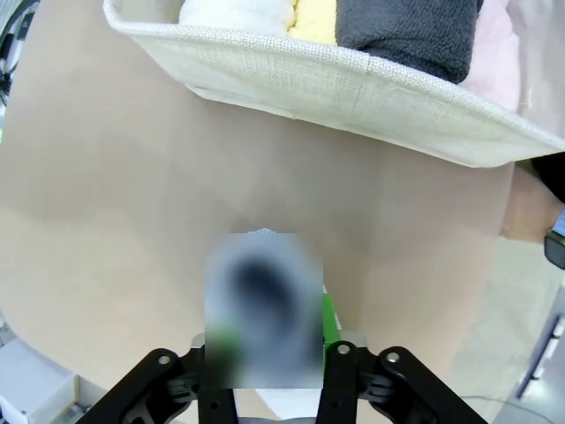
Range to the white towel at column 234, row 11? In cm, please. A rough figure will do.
It's roughly 18 cm from the lens.
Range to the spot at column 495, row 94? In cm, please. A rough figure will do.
It's roughly 17 cm from the lens.
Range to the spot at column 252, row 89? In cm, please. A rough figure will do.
It's roughly 20 cm from the lens.
